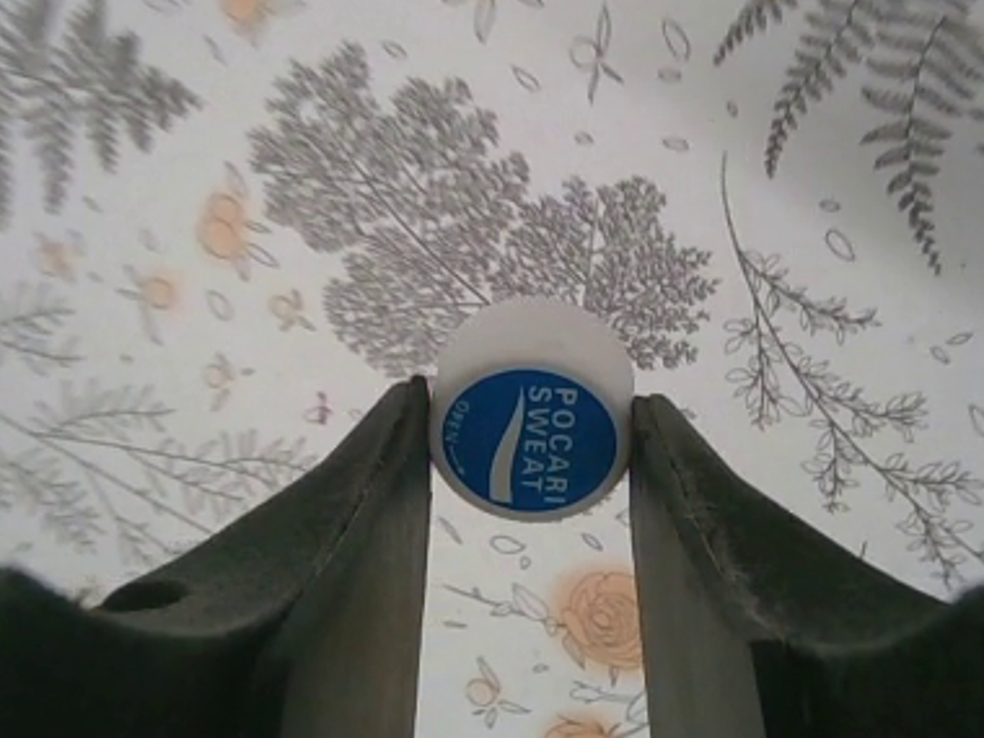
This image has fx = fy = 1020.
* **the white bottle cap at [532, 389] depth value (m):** 0.129
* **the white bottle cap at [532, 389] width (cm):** 2.5
